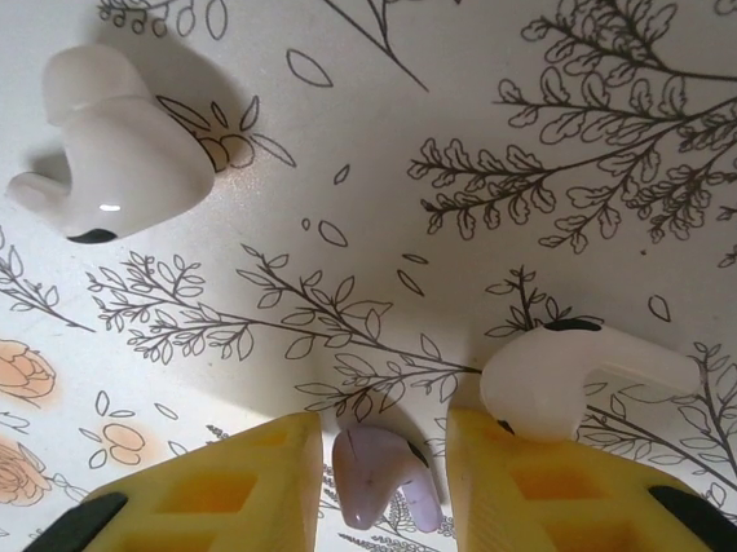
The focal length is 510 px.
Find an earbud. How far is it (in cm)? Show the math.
Pixel: (534, 376)
Opposite edges: (488, 408), (653, 345)
Apparent size = sqrt((653 - 488)^2 + (408 - 345)^2) = 177 px
Physical size: about 2.7 cm
Depth = focal length * physical size / apparent size = 510 * 2.7 / 177 = 7.8 cm
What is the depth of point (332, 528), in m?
0.114
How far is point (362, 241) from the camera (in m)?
0.075
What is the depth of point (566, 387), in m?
0.075
